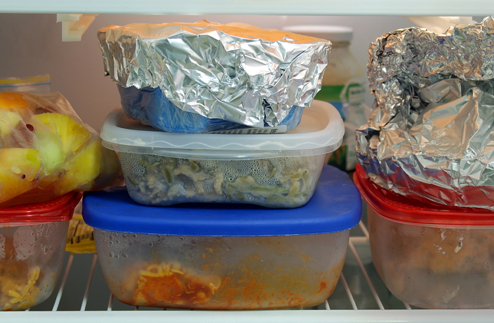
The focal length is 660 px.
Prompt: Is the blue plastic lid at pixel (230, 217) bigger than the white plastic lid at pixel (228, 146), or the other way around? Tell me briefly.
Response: The blue plastic lid is the bigger object.

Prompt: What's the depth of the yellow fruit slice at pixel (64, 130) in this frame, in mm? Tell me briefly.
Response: Somewhere near 568 millimetres.

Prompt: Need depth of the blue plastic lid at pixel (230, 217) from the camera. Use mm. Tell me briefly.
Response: It's roughly 550 millimetres from the lens.

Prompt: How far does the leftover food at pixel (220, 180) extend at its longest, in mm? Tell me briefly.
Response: Maybe 162 millimetres.

